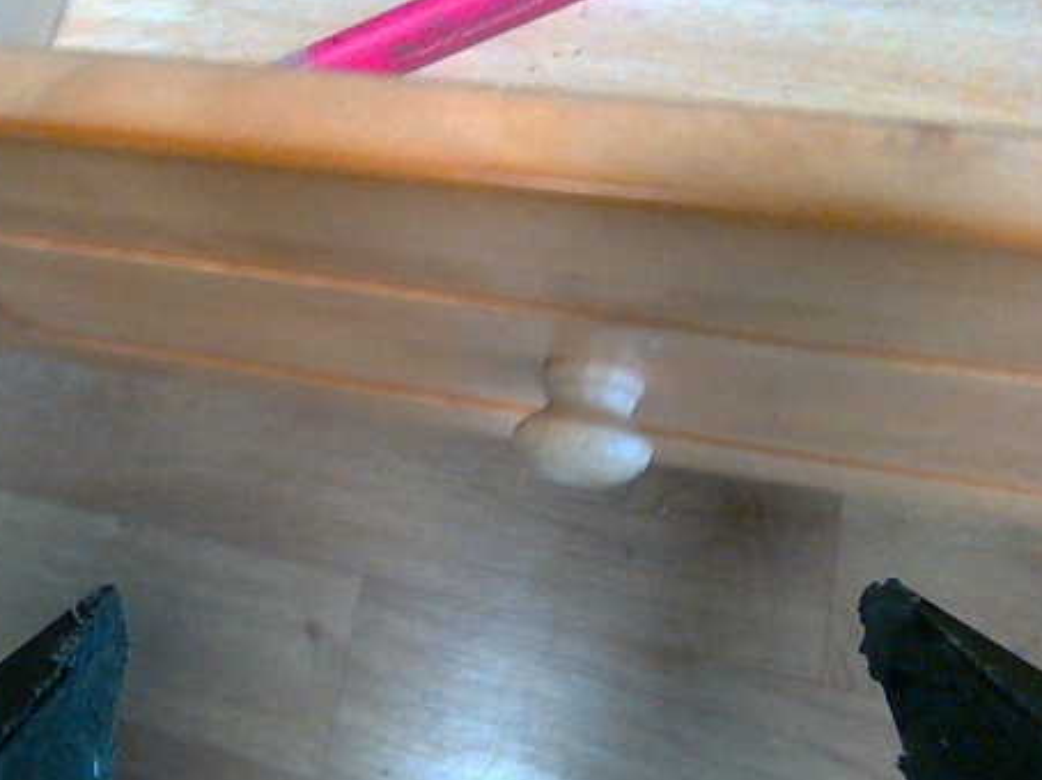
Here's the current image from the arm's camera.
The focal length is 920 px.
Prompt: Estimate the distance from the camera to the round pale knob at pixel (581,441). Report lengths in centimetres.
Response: Roughly 16.1 cm.

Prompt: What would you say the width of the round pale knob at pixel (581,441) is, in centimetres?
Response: Something like 1.9 cm.

